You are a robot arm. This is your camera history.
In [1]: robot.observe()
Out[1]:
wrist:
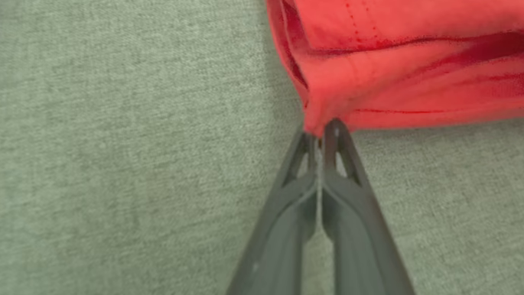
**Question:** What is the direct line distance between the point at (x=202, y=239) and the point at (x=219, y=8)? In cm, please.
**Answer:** 7.8

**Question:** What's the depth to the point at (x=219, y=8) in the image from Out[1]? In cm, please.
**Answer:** 13.3

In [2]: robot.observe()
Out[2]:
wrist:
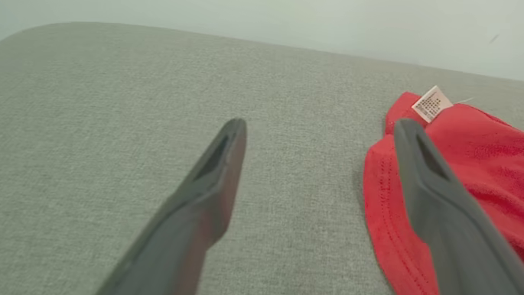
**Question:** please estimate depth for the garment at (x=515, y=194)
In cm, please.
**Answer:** 22.6

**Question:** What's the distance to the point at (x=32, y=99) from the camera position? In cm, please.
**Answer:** 31.4

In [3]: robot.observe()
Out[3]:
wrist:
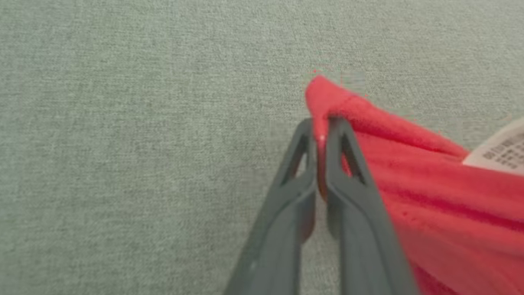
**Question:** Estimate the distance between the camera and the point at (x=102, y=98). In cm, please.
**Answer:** 16.1

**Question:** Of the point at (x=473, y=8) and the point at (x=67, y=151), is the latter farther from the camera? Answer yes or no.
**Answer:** No.

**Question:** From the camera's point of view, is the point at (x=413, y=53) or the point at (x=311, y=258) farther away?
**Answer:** point at (x=413, y=53)

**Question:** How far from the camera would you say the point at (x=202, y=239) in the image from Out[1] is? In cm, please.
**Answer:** 10.9

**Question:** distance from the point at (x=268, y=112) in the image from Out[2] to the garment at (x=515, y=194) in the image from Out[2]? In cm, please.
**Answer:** 18.7

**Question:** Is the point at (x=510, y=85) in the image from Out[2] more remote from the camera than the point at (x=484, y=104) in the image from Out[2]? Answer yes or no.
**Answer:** Yes.

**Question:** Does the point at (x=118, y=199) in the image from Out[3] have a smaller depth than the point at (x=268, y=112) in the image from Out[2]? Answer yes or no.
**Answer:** Yes.

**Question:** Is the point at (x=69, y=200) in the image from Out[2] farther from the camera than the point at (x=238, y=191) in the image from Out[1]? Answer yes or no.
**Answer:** Yes.

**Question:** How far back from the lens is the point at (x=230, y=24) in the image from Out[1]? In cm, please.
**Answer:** 13.0

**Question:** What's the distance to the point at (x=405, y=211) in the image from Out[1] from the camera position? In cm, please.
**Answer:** 11.3

